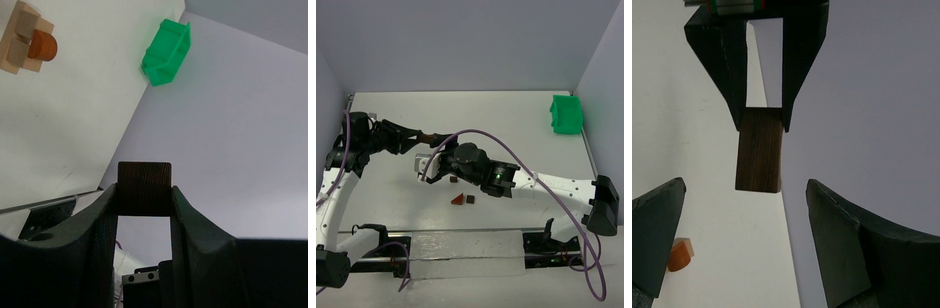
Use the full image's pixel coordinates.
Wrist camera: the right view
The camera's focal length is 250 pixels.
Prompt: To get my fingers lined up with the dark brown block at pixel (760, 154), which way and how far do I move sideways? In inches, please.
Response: Right: 0.4 inches.

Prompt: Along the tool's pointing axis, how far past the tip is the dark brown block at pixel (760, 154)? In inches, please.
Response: 1.2 inches.

